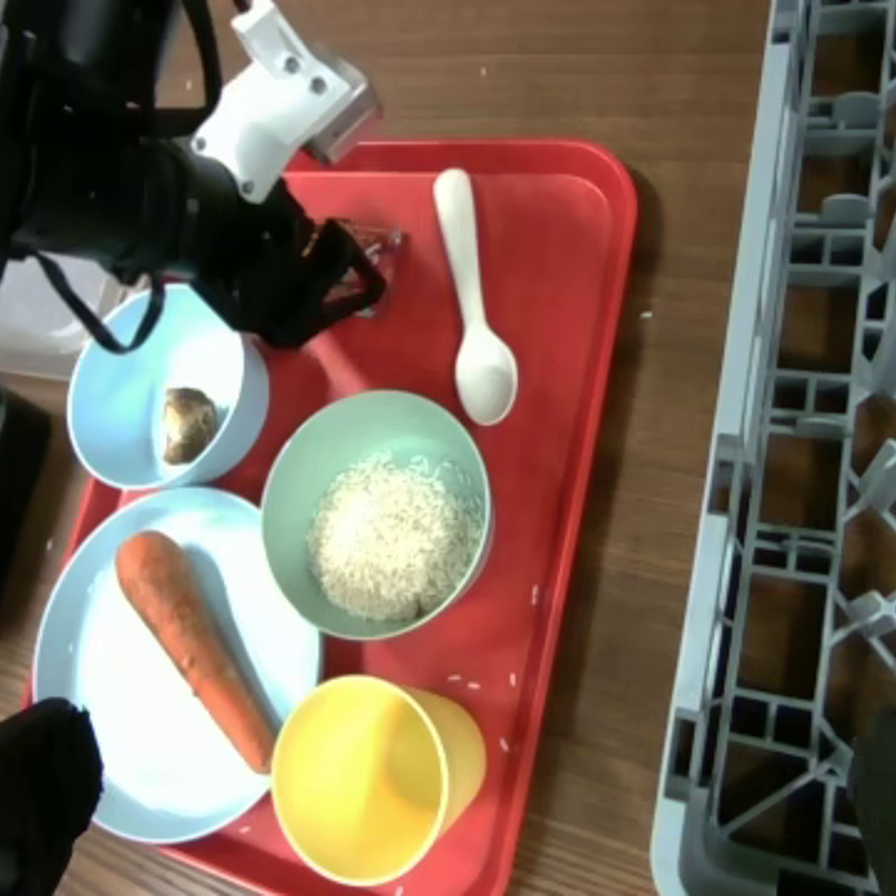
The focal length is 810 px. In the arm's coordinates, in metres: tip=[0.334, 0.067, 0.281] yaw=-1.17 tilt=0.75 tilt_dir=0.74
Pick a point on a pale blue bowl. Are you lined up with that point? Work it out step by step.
Pale blue bowl: pixel (197, 357)
Where the gripper would land if lowered vertically: (665, 693)
Offset right in the image ≈ -0.253 m
Offset up in the image ≈ 0.185 m
Image right, in the arm's axes = (cos(yaw), sin(yaw)) = (cos(-1.17), sin(-1.17)) = (0.390, -0.921)
Image up, in the arm's axes = (-sin(yaw), cos(yaw)) = (0.921, 0.390)
Move = offset right · image right + offset up · image up = -0.253 · (0.390, -0.921) + 0.185 · (0.921, 0.390) = (0.072, 0.305) m
Goal = tip + move = (0.334, 0.067) + (0.072, 0.305) = (0.406, 0.372) m
Length of the move = √(0.072² + 0.305²) = 0.313 m
Lined up (within 0.02 m)? 0.313 ≥ 0.02, so no
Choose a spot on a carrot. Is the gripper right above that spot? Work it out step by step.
Carrot: pixel (155, 563)
Where the gripper would land if lowered vertically: (665, 693)
Offset right in the image ≈ -0.258 m
Offset up in the image ≈ 0.064 m
Image right, in the arm's axes = (cos(yaw), sin(yaw)) = (cos(-1.17), sin(-1.17)) = (0.390, -0.921)
Image up, in the arm's axes = (-sin(yaw), cos(yaw)) = (0.921, 0.390)
Move = offset right · image right + offset up · image up = -0.258 · (0.390, -0.921) + 0.064 · (0.921, 0.390) = (-0.042, 0.263) m
Goal = tip + move = (0.334, 0.067) + (-0.042, 0.263) = (0.292, 0.330) m
Length of the move = √((-0.042)² + 0.263²) = 0.266 m
Lined up (within 0.02 m)? 0.266 ≥ 0.02, so no
